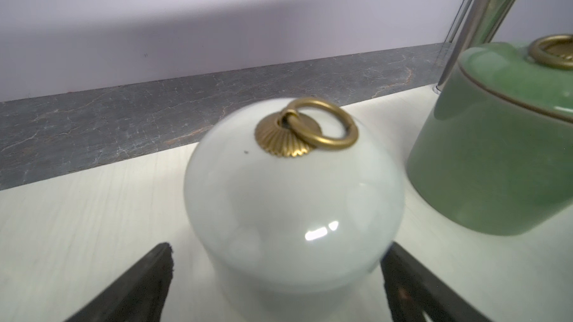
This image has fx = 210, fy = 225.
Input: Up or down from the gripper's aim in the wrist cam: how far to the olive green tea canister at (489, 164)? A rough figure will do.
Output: 3 cm up
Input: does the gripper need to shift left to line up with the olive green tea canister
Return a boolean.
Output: false
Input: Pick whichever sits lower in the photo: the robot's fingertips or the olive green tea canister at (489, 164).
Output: the robot's fingertips
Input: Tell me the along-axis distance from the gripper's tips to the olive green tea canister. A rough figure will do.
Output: 3 cm
